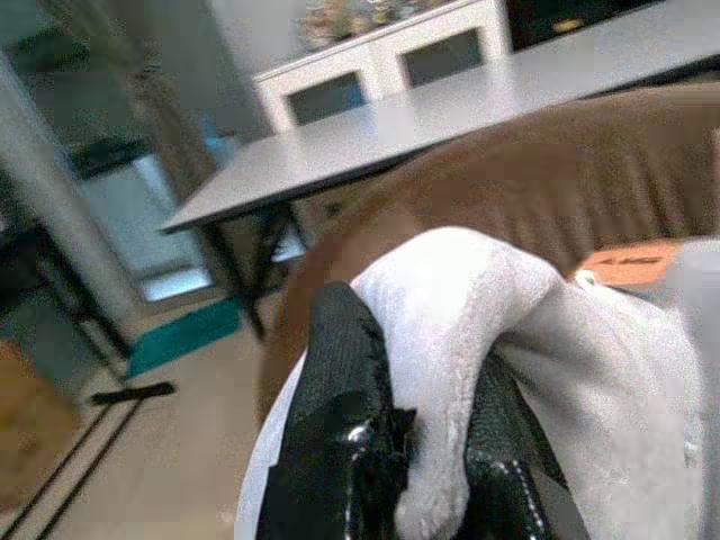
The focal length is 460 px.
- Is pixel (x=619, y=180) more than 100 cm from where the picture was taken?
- nope
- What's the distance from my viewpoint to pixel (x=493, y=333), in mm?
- 67 mm
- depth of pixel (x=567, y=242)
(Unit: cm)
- 56.7 cm
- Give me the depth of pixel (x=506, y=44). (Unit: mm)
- 1197 mm
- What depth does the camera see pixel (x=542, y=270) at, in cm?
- 8.4 cm
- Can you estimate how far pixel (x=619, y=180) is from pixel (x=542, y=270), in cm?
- 55.6 cm
